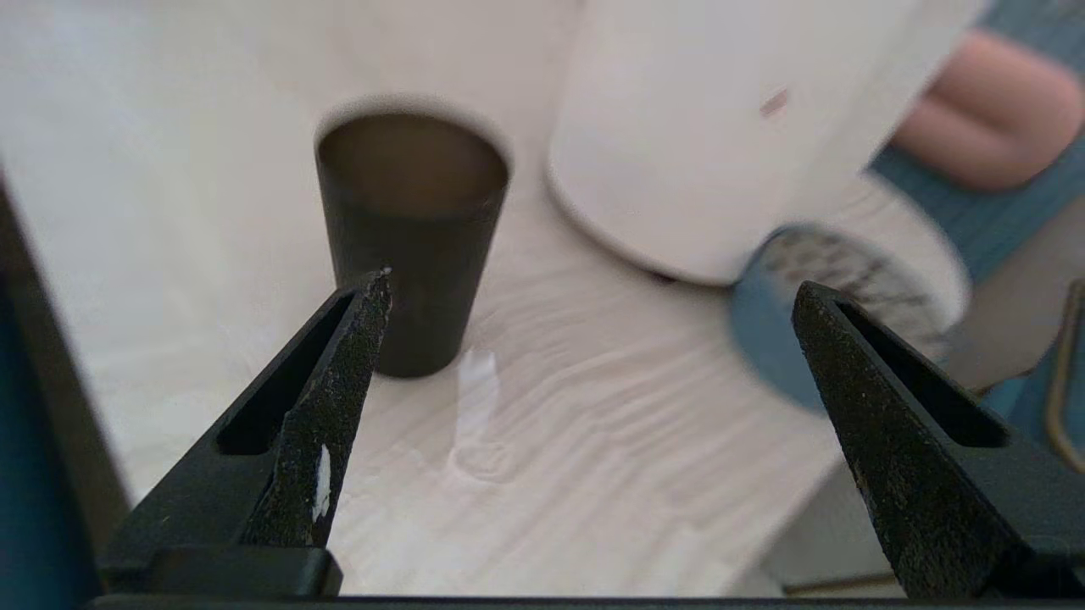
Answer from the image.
**Looking at the cup, how wide is it? Tell me briefly.**
About 70 mm across.

**longest dimension the cup
Tell me briefly.**
Around 125 mm, longest side.

**Need depth of the cup from the camera. Answer in a sentence.**
It's 212 mm away.

